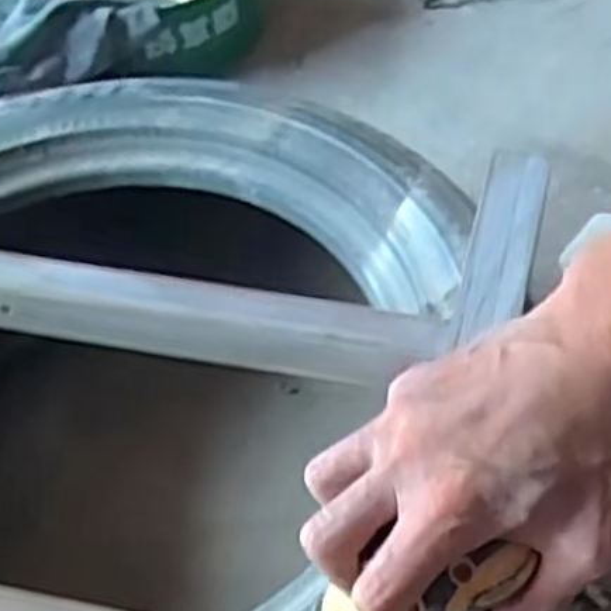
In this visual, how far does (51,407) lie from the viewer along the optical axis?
0.859 m

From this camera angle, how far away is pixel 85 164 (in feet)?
2.567

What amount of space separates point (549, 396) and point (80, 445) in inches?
23.37

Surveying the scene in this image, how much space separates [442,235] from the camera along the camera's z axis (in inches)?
26.38

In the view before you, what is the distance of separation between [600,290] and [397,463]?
95mm

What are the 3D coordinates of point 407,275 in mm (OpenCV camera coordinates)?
(70, -19, 667)

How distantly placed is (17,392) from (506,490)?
61.7cm

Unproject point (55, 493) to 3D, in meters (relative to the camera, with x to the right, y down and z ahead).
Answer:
(-0.216, 0.164, 0.844)

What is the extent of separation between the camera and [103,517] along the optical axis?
83.7 cm

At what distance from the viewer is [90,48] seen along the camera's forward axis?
3.482 ft

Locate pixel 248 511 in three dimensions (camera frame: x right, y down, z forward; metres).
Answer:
(-0.049, 0.176, 0.815)

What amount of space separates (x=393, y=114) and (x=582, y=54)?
234mm

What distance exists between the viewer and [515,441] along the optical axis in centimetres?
33.5

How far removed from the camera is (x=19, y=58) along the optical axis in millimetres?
1045

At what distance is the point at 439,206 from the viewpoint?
0.692 metres

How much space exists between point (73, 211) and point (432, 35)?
531mm

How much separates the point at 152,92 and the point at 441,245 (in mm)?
273

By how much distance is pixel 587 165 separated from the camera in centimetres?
98.4
